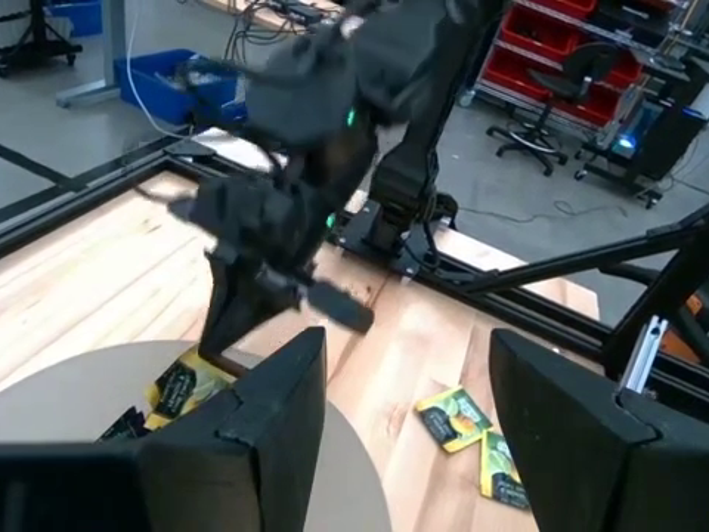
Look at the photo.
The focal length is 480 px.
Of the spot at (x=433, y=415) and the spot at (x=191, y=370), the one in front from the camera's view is the spot at (x=191, y=370).
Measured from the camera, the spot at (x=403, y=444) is 49.0 centimeters away.
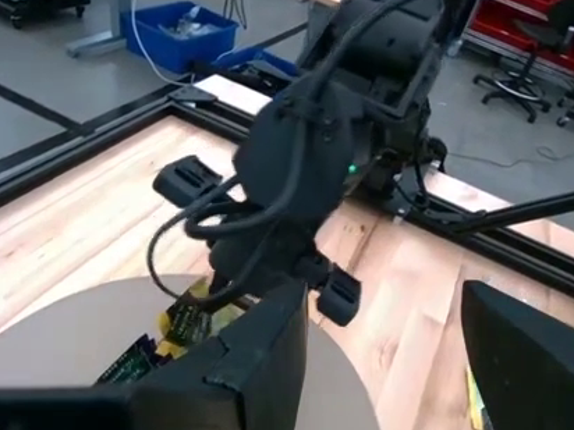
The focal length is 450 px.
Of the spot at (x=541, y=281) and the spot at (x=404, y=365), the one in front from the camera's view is the spot at (x=404, y=365).
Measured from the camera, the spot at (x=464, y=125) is 307.1 centimeters away.
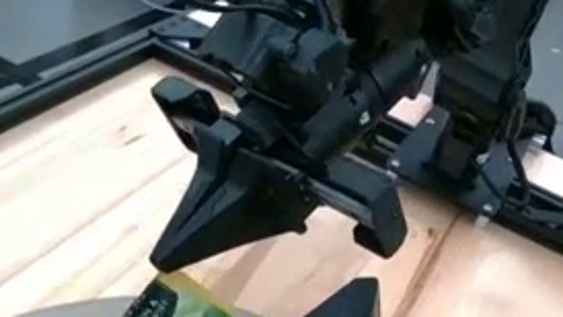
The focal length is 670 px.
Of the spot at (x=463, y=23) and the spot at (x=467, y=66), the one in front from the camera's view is the spot at (x=463, y=23).
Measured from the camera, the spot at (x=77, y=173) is 63.8 centimeters away.
